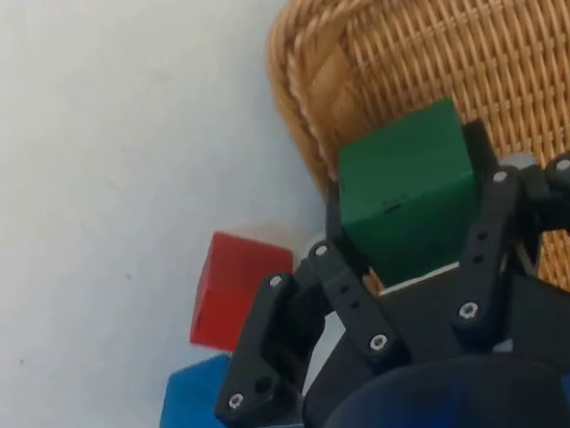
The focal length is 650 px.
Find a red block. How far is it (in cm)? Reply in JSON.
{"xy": [239, 262], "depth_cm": 38.3}
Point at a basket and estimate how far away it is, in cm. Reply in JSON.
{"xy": [562, 72], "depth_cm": 32.9}
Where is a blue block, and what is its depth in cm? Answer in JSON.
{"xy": [190, 426], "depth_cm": 43.6}
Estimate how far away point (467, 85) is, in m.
0.328
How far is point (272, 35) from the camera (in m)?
0.251
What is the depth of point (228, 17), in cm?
31.6
